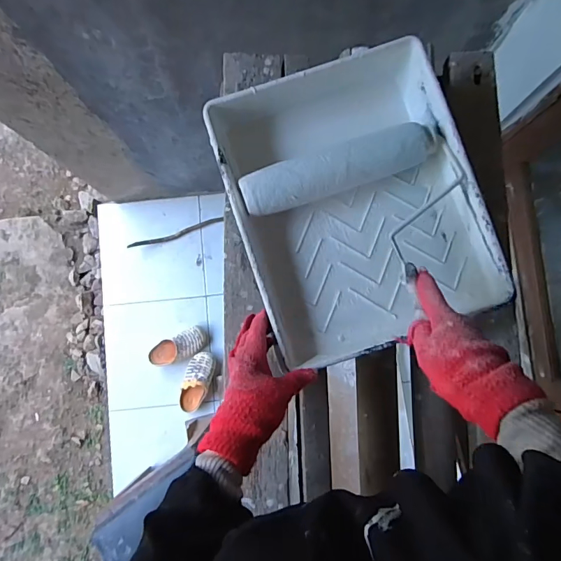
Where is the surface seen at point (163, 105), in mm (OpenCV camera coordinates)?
(-287, -428, 1025)

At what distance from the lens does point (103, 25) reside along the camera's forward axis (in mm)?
747

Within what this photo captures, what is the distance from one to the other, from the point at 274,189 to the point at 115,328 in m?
1.310

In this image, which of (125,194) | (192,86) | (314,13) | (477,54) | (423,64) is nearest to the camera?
(423,64)

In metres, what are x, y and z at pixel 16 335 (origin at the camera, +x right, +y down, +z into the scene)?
(-1.094, 0.229, 1.722)

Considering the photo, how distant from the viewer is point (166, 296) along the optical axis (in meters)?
1.648

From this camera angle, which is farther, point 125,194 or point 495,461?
point 125,194

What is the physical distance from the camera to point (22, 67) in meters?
0.826

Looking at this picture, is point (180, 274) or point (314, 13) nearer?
point (314, 13)

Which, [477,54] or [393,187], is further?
[477,54]

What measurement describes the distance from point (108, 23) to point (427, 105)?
22.89 inches

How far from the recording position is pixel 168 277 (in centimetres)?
164.5

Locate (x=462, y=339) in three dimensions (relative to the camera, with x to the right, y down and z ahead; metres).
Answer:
(0.163, 0.053, 0.372)

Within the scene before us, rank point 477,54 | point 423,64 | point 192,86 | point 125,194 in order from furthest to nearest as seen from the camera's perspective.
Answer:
point 125,194 > point 192,86 > point 477,54 > point 423,64

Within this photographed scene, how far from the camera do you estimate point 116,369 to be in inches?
63.21

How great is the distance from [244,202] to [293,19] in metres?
0.473

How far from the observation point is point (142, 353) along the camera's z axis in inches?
62.49

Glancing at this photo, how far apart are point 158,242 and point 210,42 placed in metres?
0.930

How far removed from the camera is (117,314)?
160.5 cm

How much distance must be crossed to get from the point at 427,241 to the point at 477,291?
86mm

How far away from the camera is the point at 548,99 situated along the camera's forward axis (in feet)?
2.637

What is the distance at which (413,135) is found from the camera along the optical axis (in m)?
0.499

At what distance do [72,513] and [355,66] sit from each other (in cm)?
189.8
